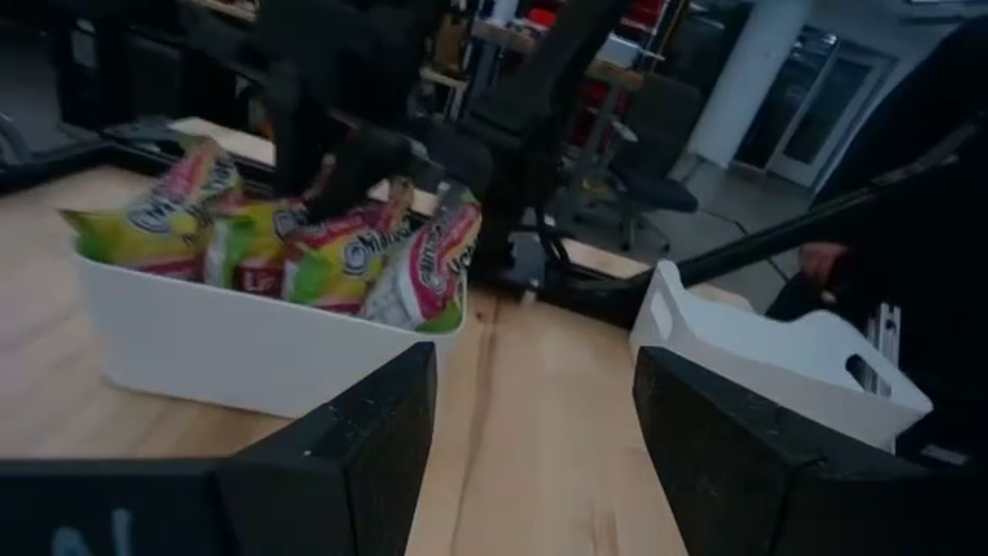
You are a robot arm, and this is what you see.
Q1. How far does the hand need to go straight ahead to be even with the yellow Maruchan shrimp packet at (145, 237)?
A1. approximately 130 millimeters

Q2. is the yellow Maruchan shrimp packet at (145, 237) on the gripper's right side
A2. no

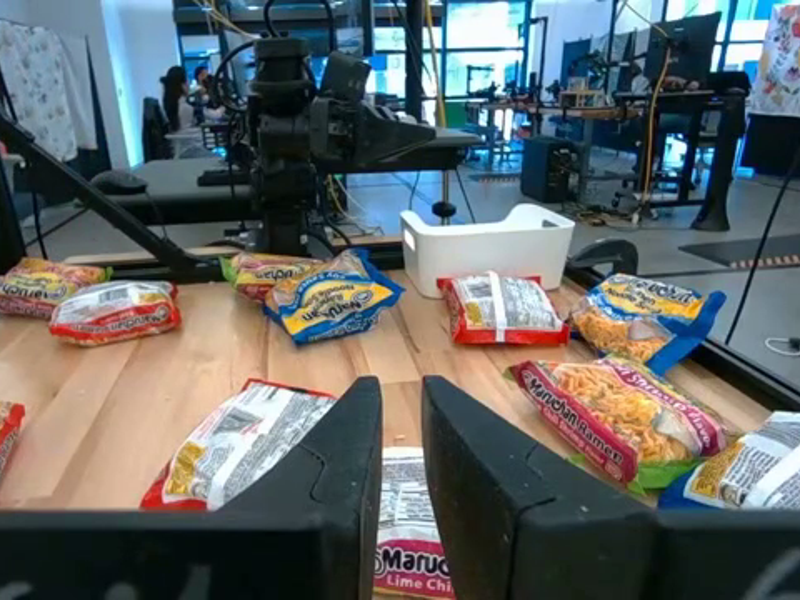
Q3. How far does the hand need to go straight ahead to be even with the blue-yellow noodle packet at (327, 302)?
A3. approximately 405 millimeters

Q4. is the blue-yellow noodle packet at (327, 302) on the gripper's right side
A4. no

